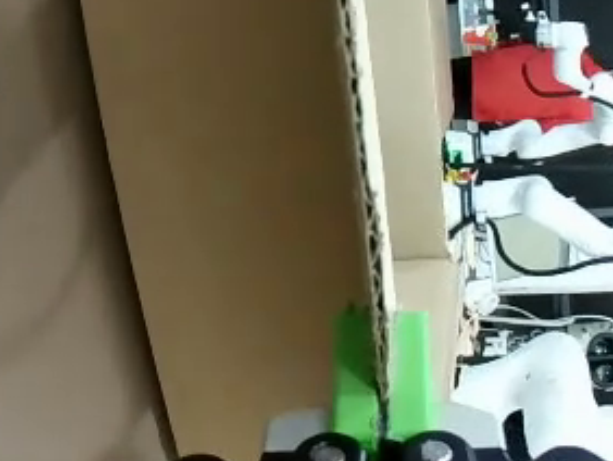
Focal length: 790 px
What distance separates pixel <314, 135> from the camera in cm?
20.0
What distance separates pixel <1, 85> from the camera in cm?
21.8
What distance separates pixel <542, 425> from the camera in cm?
116.7
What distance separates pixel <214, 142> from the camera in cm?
21.7
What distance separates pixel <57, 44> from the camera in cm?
23.8
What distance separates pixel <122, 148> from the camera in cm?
23.6
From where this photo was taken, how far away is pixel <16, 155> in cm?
22.6
